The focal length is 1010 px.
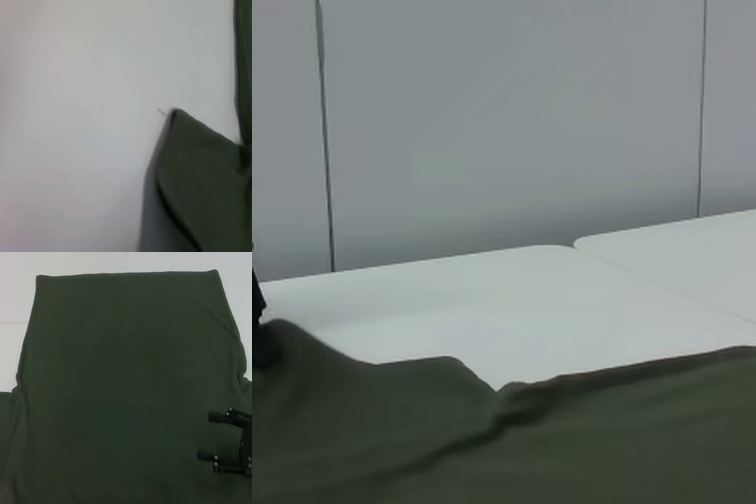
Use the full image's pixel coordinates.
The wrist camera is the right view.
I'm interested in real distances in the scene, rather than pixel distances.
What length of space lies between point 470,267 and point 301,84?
0.21m

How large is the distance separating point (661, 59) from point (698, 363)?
43.8 cm

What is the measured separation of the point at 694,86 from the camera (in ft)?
3.32

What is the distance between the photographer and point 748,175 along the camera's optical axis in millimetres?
1062

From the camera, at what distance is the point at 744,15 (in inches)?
39.83

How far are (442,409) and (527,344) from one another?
124 millimetres

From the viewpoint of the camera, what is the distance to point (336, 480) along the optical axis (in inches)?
18.99

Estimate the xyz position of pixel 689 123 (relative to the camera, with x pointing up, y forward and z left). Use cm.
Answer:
(12.7, 101.9, -18.2)

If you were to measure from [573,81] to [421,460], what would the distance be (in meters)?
0.53

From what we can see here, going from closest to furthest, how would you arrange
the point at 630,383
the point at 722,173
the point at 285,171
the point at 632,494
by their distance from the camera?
the point at 632,494
the point at 630,383
the point at 285,171
the point at 722,173

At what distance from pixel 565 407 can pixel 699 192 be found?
1.720 feet

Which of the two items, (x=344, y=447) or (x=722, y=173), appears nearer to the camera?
(x=344, y=447)

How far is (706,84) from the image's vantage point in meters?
1.02

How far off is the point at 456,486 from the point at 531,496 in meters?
0.04

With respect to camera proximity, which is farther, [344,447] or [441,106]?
[441,106]

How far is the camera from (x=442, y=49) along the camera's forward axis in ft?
2.93

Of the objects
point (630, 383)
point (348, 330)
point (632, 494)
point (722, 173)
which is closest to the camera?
point (632, 494)

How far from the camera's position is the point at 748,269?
83.5 centimetres

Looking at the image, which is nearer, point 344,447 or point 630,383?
point 344,447

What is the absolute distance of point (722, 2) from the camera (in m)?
1.00

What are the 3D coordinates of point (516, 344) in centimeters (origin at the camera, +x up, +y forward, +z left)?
(-6.1, 67.6, -0.8)

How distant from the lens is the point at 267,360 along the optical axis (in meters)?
0.61

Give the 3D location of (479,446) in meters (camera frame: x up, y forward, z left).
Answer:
(-0.099, 0.524, 0.013)
